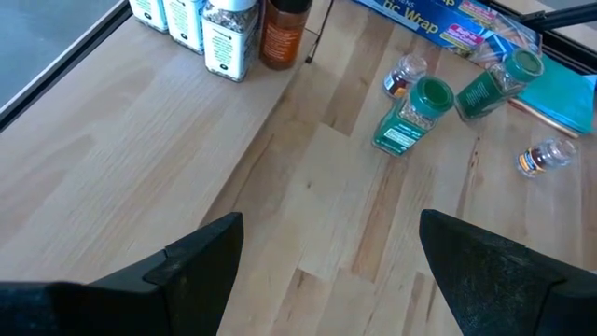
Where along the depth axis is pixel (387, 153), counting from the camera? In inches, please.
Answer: Somewhere near 15.8 in.
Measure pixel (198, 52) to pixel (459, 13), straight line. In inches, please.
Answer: The distance is about 15.3 in.
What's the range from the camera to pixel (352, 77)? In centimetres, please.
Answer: 43.7 cm.
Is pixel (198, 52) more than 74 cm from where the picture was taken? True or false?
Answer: false
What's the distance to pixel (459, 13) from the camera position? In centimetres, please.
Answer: Maybe 45.3 cm.
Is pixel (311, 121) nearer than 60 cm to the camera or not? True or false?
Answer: true
